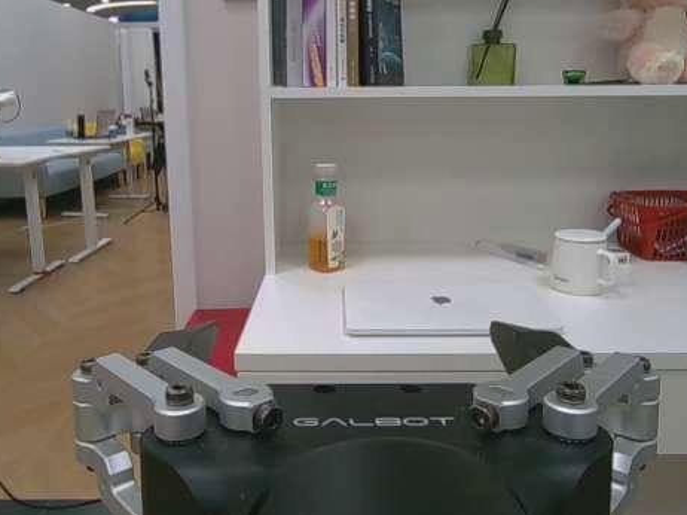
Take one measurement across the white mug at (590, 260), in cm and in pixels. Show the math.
True size ~ 10.7 cm
Edges: (590, 229), (590, 293)
Apparent size = 293 - 229 = 64 px
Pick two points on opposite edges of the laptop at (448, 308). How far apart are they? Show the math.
True size ~ 30.9 cm
Edges: (344, 308), (549, 308)
Apparent size = 549 - 344 = 205 px
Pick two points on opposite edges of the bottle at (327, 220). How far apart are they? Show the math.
True size ~ 20.4 cm
Edges: (327, 164), (327, 271)
Apparent size = 271 - 164 = 107 px
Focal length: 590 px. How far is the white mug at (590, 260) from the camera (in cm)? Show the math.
Depth = focal length * true size / apparent size = 590 * 10.7 / 64 = 98.6 cm
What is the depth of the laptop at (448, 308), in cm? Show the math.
Depth = focal length * true size / apparent size = 590 * 30.9 / 205 = 88.9 cm
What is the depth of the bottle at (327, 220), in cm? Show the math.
Depth = focal length * true size / apparent size = 590 * 20.4 / 107 = 112.5 cm
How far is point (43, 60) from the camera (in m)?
6.327
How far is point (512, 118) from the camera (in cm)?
127.5
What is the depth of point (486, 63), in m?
1.220
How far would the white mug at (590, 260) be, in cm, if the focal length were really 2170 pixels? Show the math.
Depth = focal length * true size / apparent size = 2170 * 10.7 / 64 = 362.8 cm
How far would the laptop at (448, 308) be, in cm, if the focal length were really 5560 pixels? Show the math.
Depth = focal length * true size / apparent size = 5560 * 30.9 / 205 = 838.1 cm
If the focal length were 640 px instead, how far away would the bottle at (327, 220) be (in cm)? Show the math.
Depth = focal length * true size / apparent size = 640 * 20.4 / 107 = 122.0 cm
